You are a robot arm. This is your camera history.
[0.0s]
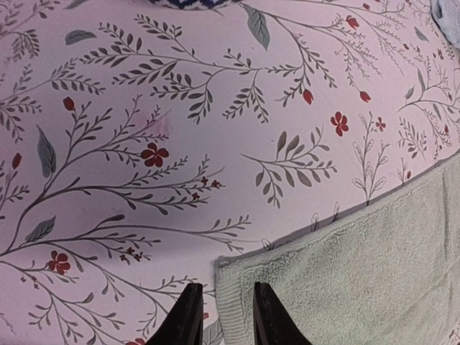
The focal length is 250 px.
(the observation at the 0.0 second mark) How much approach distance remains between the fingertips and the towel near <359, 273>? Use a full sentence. For the fingertips to be even with the towel near <359, 273>, the arm must advance 1.9 inches.
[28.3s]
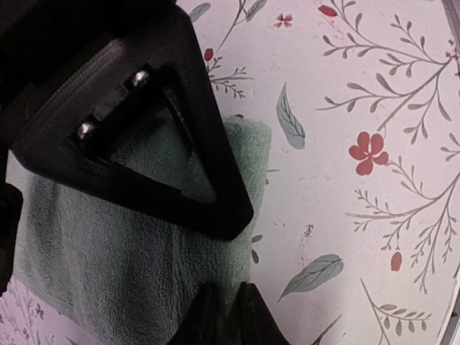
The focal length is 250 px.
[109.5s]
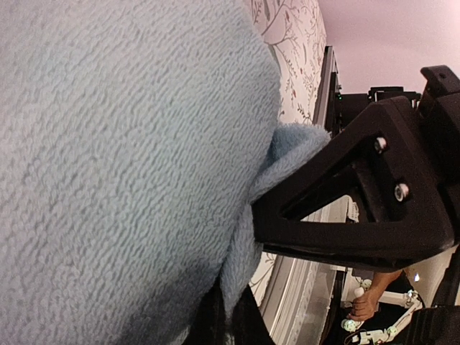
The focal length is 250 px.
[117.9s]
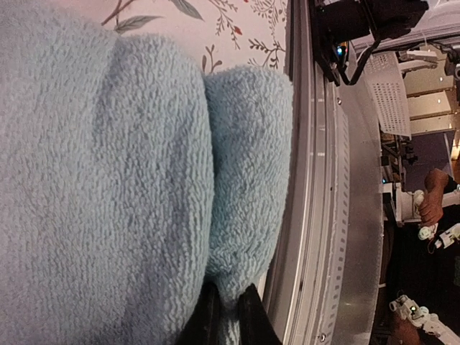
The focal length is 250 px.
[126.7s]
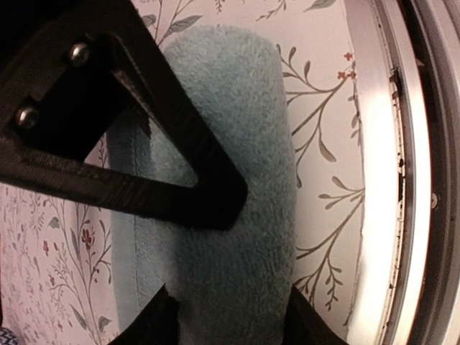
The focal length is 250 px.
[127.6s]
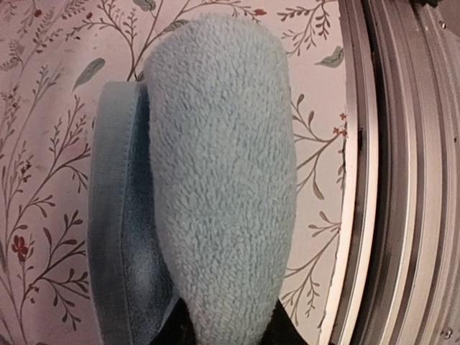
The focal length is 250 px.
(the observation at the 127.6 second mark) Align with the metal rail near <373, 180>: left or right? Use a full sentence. The metal rail near <373, 180> is positioned to the gripper's right.
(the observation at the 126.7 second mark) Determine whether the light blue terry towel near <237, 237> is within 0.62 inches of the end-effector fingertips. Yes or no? No
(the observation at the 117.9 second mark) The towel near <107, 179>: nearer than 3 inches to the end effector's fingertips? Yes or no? Yes
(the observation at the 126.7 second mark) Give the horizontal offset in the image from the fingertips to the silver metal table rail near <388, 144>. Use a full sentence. With respect to the gripper tips, the lateral displacement of the silver metal table rail near <388, 144> is 2.8 inches right.
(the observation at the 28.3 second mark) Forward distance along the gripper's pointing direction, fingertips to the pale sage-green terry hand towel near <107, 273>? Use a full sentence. The approach depth from the fingertips to the pale sage-green terry hand towel near <107, 273> is about 0.4 inches.
